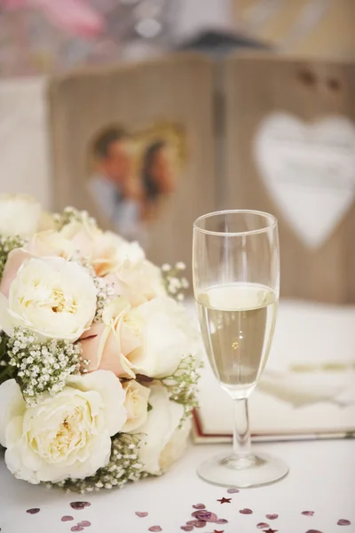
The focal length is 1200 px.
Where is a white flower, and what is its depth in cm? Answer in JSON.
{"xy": [161, 433], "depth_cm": 72.1}
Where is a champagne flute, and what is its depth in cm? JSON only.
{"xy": [238, 325], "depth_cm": 71.4}
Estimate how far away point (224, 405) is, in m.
0.81
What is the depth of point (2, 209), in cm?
77.3
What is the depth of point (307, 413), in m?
0.79
